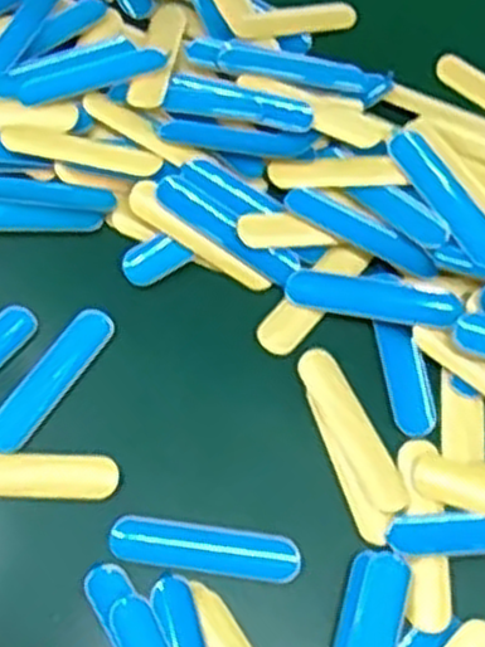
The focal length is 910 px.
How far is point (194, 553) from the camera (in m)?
0.302
